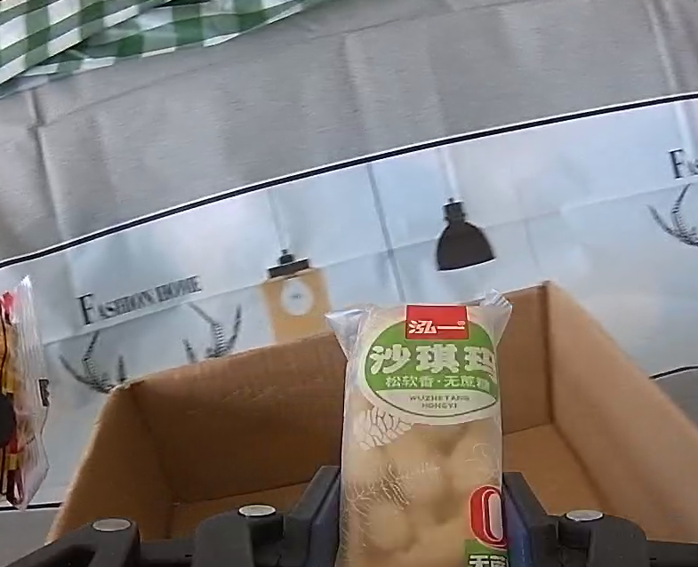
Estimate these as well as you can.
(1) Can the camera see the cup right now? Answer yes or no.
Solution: no
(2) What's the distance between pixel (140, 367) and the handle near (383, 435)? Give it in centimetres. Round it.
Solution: not visible
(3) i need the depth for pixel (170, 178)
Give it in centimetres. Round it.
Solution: 63
